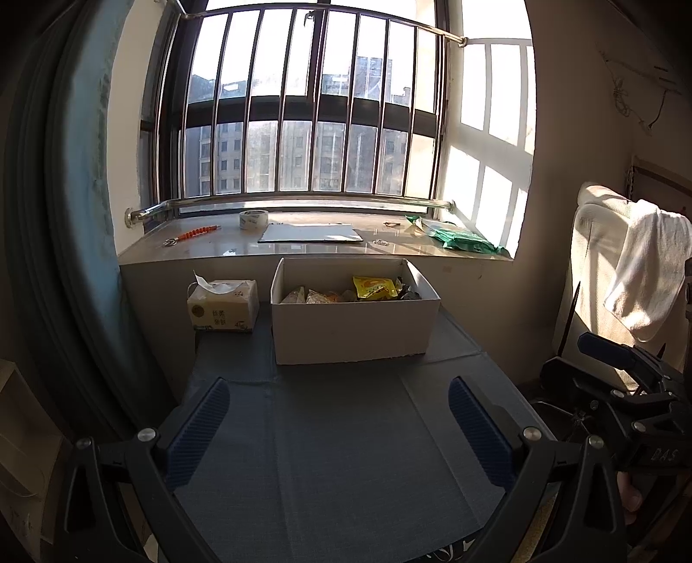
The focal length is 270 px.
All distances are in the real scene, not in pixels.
As the crow flies, the point at (162,301) to the point at (440,431) is 0.671 m.
The point at (499,388) sits 0.406 m from the camera.
The image puts the point at (162,301) at a depth of 0.570 m.
As the crow flies, the point at (342,343) to the point at (499,388) is 0.303 m.
By my estimate, the point at (164,412) is 0.655 m from the camera.
